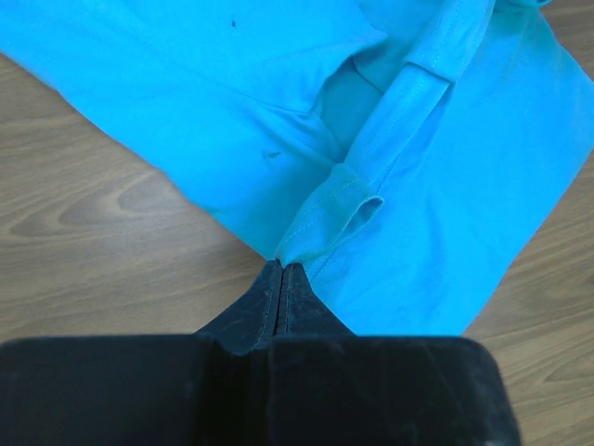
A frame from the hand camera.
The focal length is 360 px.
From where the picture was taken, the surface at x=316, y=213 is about 14.7 cm away.
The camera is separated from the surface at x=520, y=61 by 23.3 cm.
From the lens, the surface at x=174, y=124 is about 21.4 cm away.
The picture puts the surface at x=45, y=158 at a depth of 21.3 cm.
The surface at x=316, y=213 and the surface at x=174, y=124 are 11.9 cm apart.
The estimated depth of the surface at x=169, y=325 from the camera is 23.1 cm.
